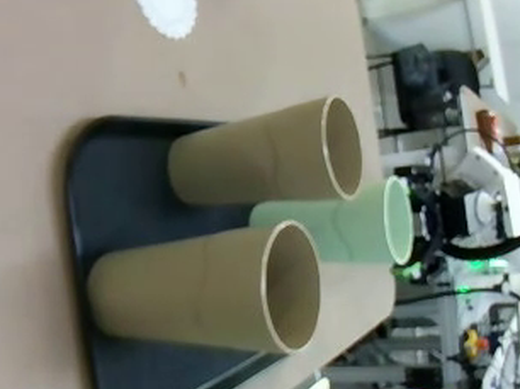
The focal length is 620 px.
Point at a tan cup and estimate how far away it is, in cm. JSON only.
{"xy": [237, 287], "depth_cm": 36.6}
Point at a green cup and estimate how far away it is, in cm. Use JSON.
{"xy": [366, 228], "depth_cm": 60.1}
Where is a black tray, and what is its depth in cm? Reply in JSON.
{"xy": [155, 384], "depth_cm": 50.6}
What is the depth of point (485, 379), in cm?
219.3
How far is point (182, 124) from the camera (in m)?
0.558
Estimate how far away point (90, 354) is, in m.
0.442
